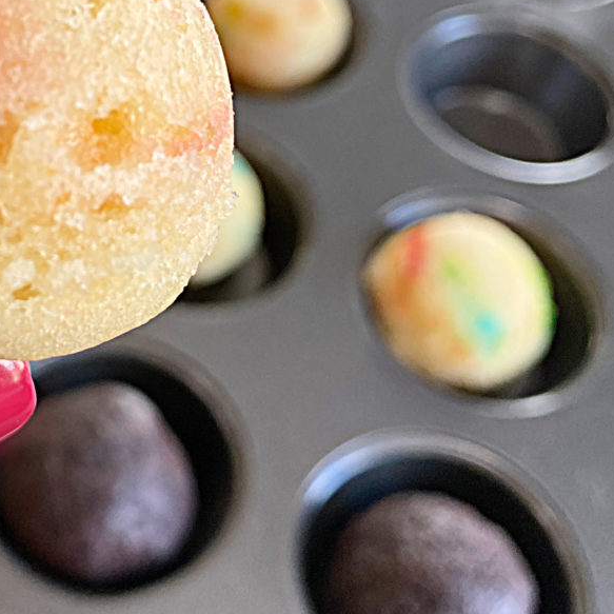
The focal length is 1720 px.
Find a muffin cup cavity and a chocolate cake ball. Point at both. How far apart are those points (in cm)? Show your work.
Muffin cup cavity: at (182, 424), depth ~ 32.0 cm
Chocolate cake ball: at (95, 486), depth ~ 29.8 cm
Offset in the image plane ~ 1.8 cm
Depth offset = 32.0 - 29.8 = 2.2 cm
Distance = sqrt(offset in the image plane**2 + depth offset**2) = sqrt(1.8**2 + 2.2**2) = 2.8 cm
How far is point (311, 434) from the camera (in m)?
0.31
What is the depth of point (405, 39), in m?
0.38
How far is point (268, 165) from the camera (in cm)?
35.1
